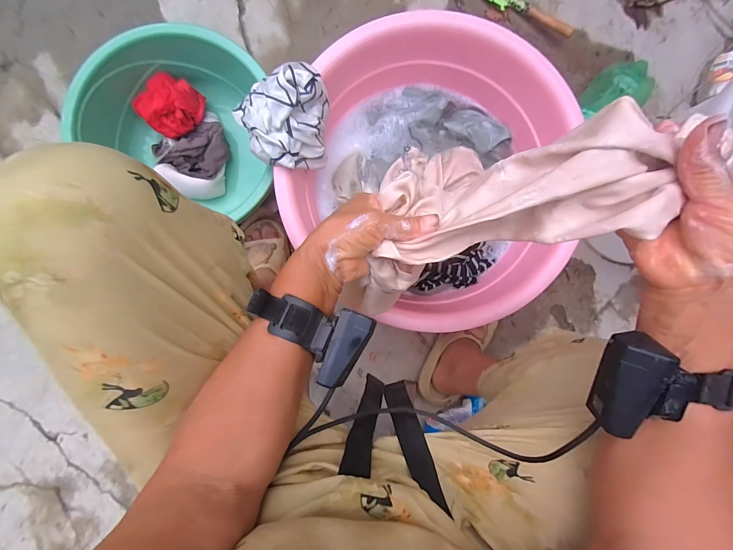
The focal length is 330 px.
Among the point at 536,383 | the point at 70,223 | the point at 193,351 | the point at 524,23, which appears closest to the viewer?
the point at 70,223

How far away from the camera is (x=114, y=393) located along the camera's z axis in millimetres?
227

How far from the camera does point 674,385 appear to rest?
21.1 centimetres

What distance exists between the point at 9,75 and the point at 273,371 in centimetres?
89.2

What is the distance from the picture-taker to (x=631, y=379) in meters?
0.21

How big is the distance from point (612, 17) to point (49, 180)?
99.5 cm

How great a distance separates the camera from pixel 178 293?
0.778 ft

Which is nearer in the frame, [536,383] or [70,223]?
[70,223]

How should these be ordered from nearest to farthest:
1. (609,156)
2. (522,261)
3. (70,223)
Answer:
1. (70,223)
2. (609,156)
3. (522,261)

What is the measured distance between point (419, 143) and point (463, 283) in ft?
0.90

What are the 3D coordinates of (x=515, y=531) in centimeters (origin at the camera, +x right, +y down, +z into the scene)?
(14.2, 24.4, 31.4)

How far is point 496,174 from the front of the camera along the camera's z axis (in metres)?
0.29

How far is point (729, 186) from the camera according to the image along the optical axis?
207 mm

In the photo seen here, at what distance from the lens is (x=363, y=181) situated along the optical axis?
0.62 meters

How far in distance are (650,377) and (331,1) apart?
82.9 cm

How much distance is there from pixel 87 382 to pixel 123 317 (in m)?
0.05

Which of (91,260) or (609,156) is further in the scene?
(609,156)

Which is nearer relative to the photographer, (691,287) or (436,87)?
(691,287)

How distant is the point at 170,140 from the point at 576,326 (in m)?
0.91

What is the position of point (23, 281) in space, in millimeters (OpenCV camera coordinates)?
(-191, 3, 185)

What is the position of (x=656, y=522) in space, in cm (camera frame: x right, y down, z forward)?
(19.9, 17.0, 22.6)

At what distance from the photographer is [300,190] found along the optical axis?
539 millimetres

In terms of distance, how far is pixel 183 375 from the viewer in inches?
9.95
